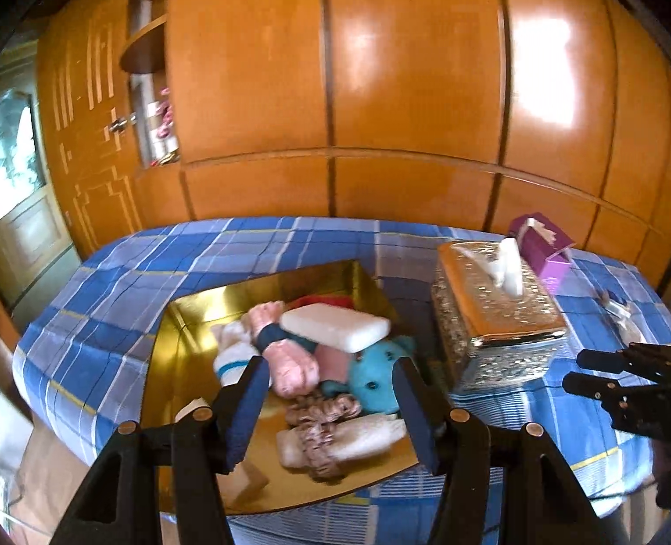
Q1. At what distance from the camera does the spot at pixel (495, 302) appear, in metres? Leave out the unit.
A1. 0.221

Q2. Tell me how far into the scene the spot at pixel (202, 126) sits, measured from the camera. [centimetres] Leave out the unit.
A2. 51.3

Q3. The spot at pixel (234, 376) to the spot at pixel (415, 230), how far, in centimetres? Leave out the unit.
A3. 46.2

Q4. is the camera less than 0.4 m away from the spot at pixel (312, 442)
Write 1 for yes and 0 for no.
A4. 1

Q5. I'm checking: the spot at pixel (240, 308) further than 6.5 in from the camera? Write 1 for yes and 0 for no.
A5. 1

